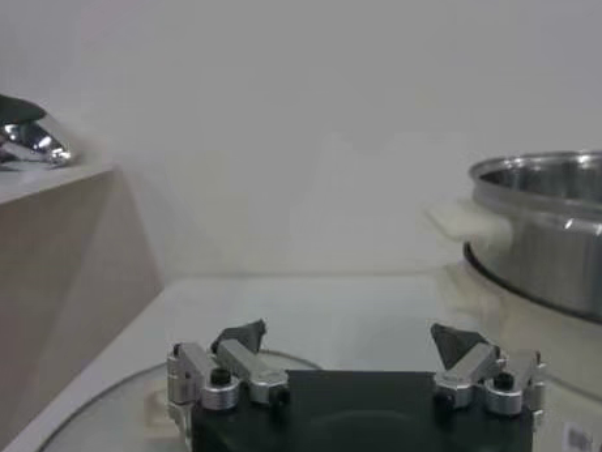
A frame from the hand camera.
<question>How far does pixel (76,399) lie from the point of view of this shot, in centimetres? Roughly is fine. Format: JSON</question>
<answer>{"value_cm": 49}</answer>
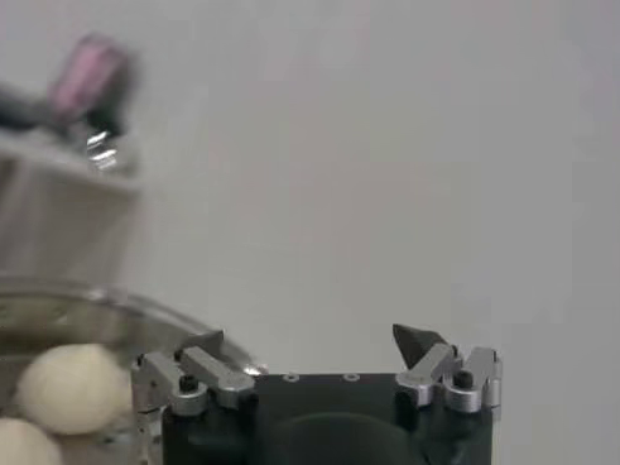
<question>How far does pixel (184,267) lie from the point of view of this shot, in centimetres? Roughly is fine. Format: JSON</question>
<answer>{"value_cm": 78}</answer>
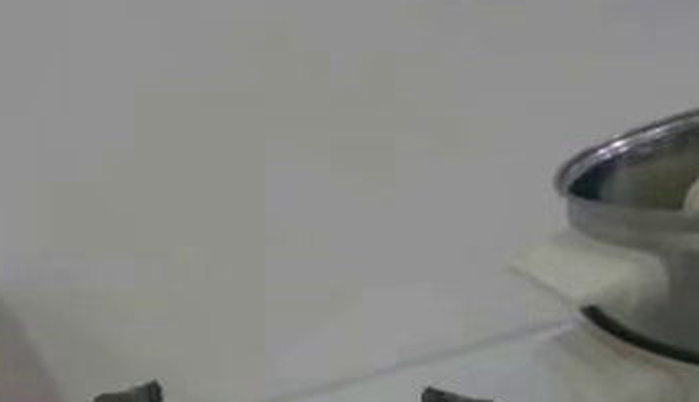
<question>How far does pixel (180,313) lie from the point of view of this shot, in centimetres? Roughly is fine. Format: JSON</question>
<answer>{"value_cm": 71}</answer>
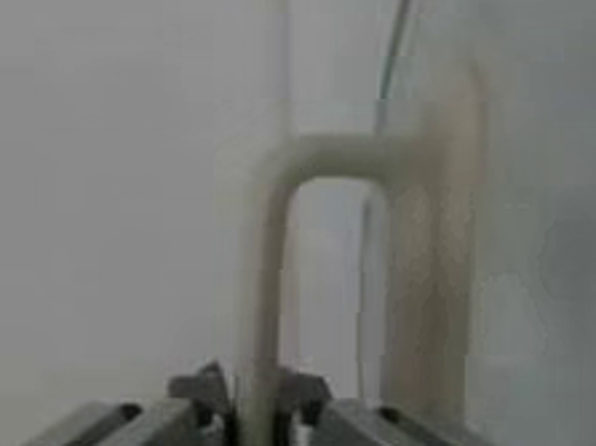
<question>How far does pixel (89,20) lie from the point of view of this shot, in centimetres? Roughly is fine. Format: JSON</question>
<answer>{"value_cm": 53}</answer>
